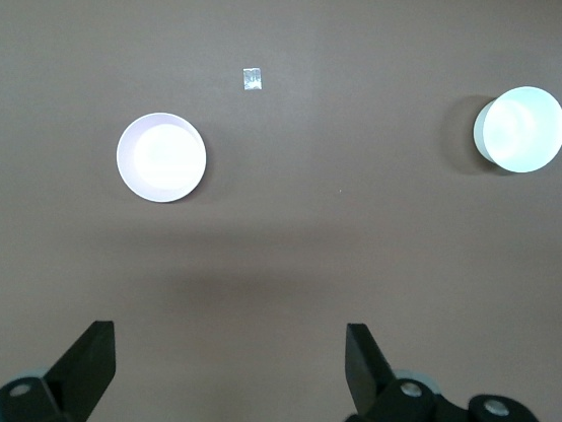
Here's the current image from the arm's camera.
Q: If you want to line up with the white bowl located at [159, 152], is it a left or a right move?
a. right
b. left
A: b.
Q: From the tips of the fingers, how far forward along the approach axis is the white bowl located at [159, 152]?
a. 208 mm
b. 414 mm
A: b.
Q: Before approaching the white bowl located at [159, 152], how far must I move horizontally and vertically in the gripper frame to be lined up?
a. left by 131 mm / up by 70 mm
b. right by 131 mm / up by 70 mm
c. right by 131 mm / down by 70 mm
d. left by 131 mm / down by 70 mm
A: a.
